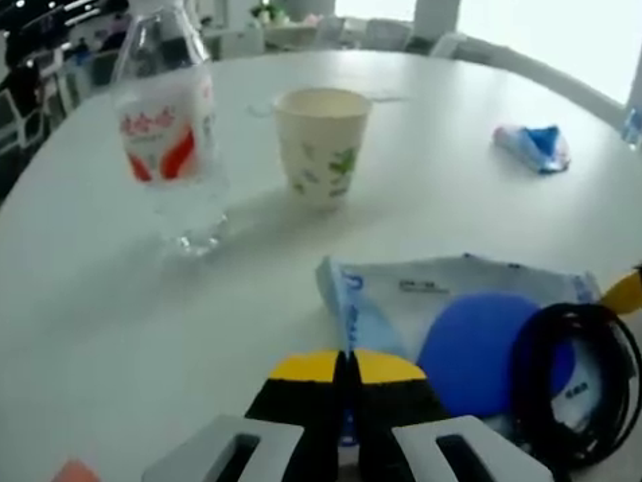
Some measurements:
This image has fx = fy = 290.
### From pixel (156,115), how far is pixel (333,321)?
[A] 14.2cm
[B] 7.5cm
[A] 14.2cm

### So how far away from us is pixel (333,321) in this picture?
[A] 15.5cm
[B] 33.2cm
[A] 15.5cm

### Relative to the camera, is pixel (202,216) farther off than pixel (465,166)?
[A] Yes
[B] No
[B] No

